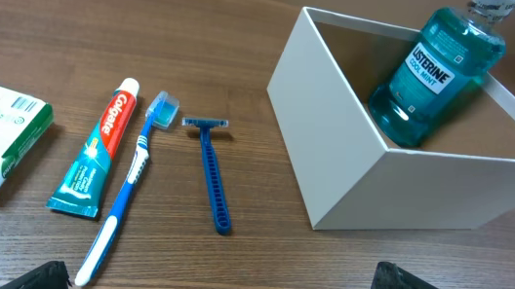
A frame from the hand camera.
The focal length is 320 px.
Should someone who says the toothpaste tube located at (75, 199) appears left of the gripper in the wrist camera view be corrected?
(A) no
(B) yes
(A)
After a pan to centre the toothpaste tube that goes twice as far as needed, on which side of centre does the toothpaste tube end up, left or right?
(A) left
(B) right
(B)
